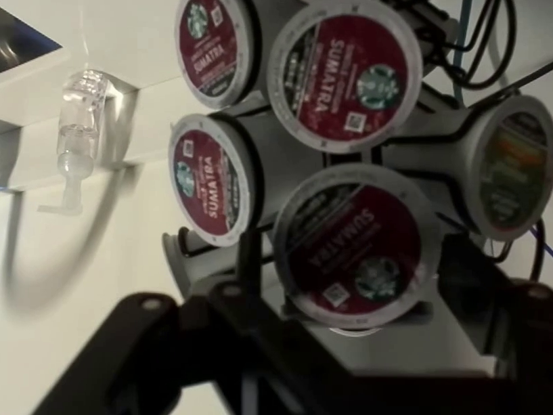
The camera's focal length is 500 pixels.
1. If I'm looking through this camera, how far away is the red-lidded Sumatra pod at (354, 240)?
147 mm
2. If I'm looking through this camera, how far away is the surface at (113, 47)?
583 mm
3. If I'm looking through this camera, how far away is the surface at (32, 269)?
721 mm
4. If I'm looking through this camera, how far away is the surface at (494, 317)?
132 mm
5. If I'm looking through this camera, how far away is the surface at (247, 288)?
123 mm
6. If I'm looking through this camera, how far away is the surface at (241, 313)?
112 mm
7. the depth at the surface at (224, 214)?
177 mm
